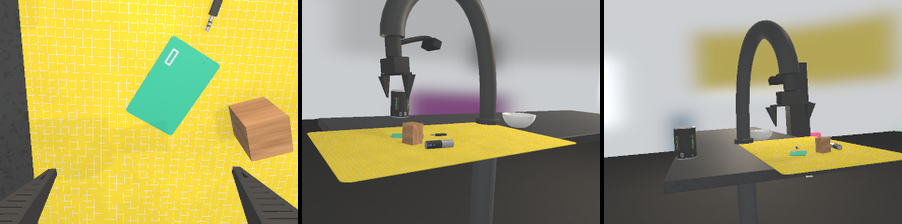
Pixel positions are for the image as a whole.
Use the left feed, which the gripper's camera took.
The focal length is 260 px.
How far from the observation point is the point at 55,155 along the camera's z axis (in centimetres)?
27.7

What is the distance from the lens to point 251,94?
252 mm

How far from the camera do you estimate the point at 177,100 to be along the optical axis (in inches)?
9.98

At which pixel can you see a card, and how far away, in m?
(172, 86), 0.248 m

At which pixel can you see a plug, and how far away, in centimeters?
(218, 0), 21.1 centimeters

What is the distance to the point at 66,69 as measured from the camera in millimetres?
242

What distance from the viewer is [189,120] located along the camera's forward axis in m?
0.26

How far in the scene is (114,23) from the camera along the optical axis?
0.23 metres

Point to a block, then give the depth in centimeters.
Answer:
(261,128), 21.3 centimeters
